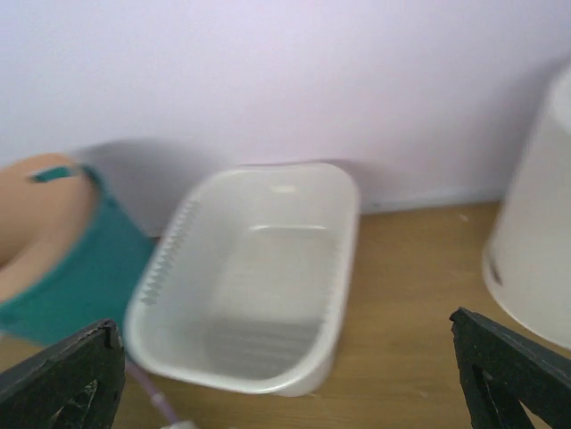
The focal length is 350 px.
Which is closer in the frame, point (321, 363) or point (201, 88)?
point (321, 363)

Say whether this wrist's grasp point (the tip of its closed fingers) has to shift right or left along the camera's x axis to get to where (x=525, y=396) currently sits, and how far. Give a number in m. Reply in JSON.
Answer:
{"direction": "right", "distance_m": 0.044}

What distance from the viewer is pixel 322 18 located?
41.2 centimetres

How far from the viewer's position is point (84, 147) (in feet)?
1.964

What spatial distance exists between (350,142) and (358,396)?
36.8 cm

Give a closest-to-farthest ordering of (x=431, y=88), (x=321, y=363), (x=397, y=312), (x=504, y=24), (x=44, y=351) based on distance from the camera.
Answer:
(x=44, y=351) → (x=321, y=363) → (x=504, y=24) → (x=431, y=88) → (x=397, y=312)

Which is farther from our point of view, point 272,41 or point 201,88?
point 201,88

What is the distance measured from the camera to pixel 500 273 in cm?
46.7

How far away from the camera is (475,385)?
0.268ft

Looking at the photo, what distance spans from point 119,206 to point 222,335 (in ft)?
0.856

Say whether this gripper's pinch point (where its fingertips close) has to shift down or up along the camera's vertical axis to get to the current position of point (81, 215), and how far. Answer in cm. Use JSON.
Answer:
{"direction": "up", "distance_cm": 3.3}

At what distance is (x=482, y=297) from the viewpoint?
0.498 meters

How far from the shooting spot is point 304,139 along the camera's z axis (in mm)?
555

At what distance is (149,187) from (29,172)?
0.656 ft

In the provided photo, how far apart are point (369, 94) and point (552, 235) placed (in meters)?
0.279

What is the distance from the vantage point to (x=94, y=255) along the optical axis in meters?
0.426

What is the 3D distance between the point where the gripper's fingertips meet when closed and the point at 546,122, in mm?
342

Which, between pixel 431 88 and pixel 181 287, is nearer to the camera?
pixel 431 88

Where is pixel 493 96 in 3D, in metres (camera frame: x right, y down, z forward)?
(0.284, -0.164, 0.474)

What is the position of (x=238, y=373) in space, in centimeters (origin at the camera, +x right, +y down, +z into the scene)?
(-7.3, 23.9, 52.9)

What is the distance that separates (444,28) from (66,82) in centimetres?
51.6

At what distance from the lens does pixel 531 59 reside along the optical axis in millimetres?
433

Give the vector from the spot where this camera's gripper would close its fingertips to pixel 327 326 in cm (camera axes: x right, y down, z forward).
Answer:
(4.4, 8.8, 28.6)

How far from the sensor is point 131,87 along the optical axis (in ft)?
1.639

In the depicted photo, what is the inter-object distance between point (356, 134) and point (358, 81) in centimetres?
8.9

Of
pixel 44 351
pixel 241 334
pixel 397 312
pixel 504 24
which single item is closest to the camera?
pixel 44 351

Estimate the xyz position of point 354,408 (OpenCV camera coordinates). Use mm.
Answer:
(89, 254, 456)
